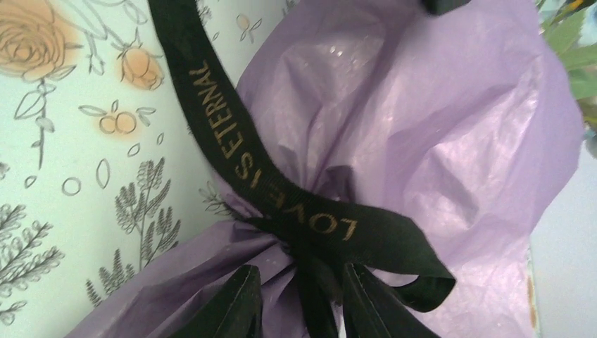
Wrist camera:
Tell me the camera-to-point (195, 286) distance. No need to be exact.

125 mm.

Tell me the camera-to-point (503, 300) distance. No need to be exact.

155 mm.

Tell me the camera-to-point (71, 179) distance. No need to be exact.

113 mm.

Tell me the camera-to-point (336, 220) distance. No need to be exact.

108 mm.

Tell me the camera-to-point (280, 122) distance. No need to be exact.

122 mm.

